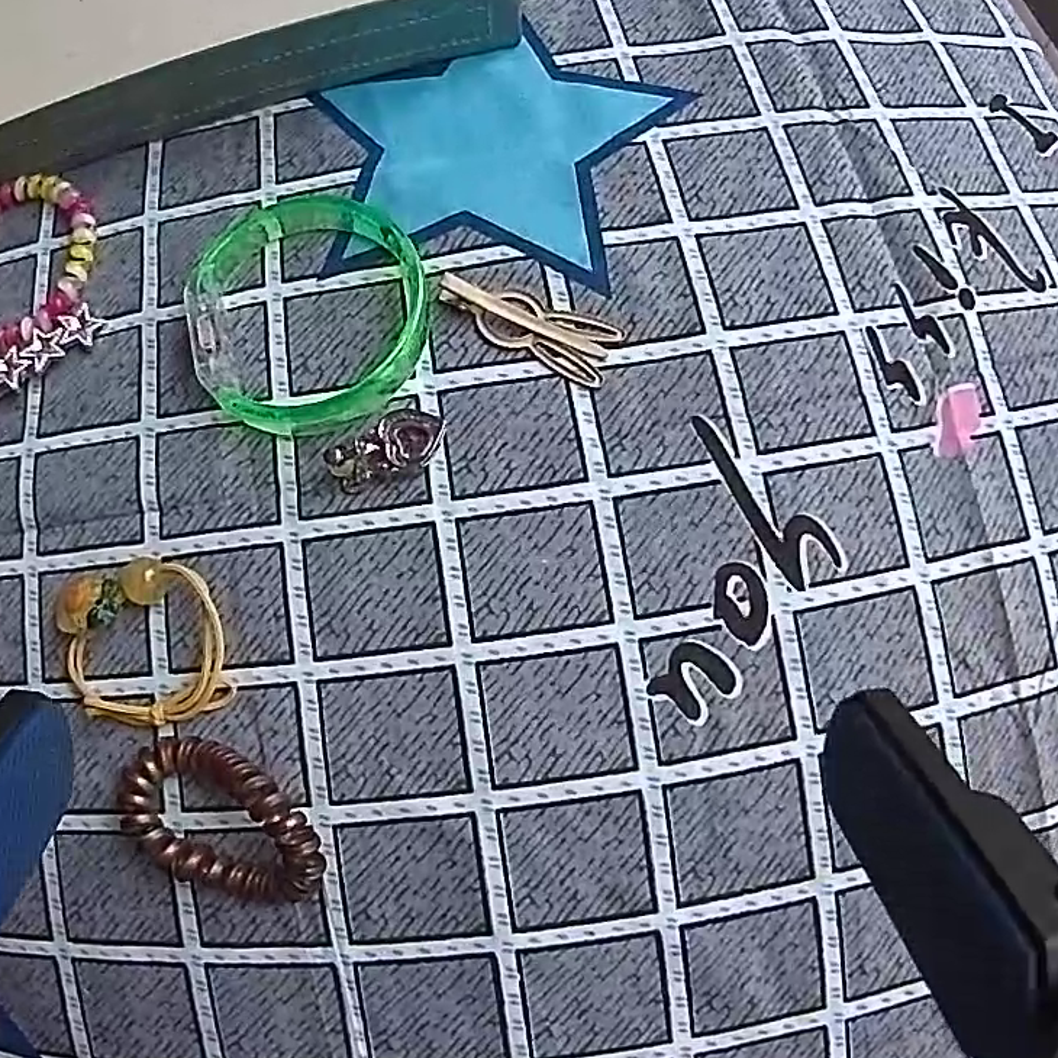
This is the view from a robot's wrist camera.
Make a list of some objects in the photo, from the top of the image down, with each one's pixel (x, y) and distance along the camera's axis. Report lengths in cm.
- green plastic bracelet: [241, 244]; 27.3 cm
- gold hair clip: [573, 345]; 25.5 cm
- brown braided bracelet: [299, 870]; 20.1 cm

